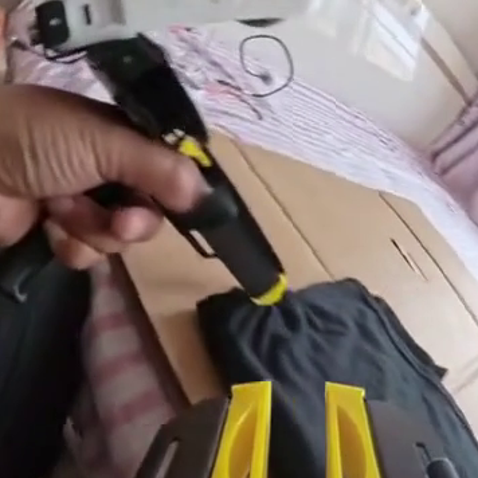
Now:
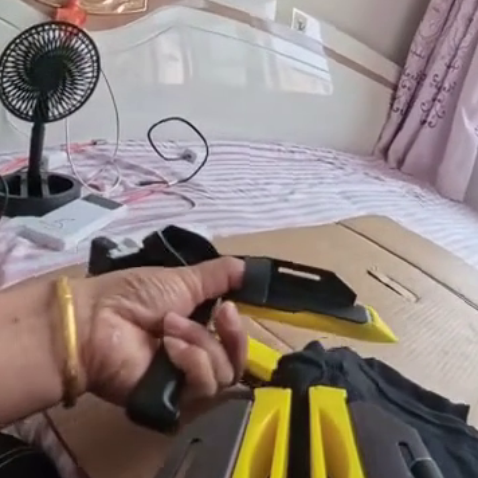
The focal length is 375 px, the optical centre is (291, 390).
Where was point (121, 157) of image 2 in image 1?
[209, 52]
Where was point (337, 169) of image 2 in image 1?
[388, 150]
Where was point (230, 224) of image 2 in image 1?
[287, 147]
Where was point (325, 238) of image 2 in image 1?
[361, 196]
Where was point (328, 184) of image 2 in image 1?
[376, 157]
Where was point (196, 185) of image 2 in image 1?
[267, 105]
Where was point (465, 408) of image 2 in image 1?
[442, 371]
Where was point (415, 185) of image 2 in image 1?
[449, 196]
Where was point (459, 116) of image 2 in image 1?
out of view
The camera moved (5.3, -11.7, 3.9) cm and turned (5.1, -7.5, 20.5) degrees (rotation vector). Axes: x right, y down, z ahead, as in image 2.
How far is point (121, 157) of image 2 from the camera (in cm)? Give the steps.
In image 1: (209, 52)
Lens distortion: too large to triangulate
Depth by eye: about 104.3 cm
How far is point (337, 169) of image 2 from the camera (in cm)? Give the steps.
In image 1: (388, 150)
Lens distortion: too large to triangulate
Depth by eye: about 180.7 cm
